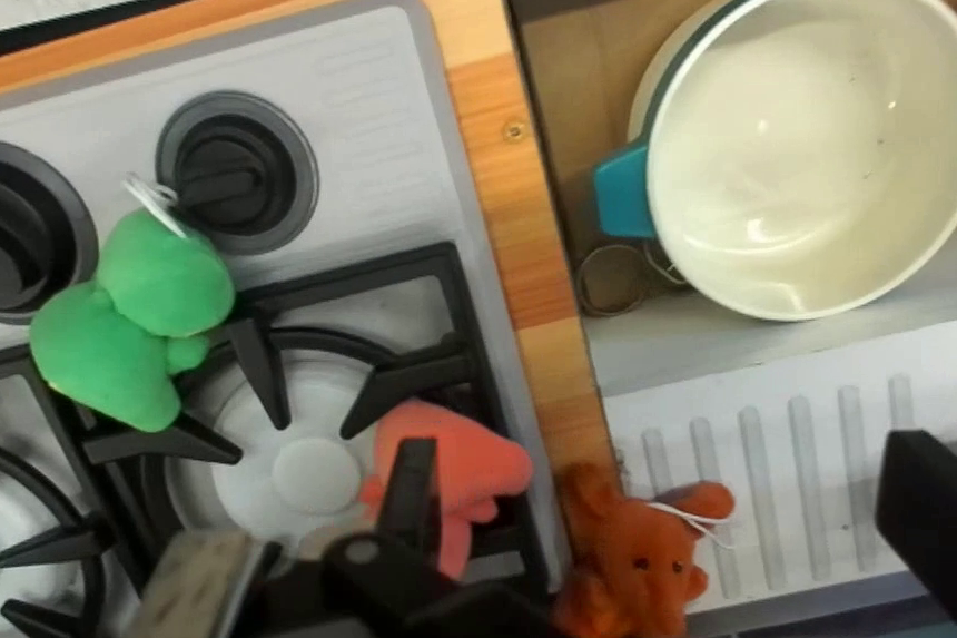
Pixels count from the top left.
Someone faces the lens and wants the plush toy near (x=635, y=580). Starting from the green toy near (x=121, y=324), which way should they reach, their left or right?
left
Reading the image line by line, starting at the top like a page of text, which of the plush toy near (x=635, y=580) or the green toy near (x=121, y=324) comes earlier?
the green toy
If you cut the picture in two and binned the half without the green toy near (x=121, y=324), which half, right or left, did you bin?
right
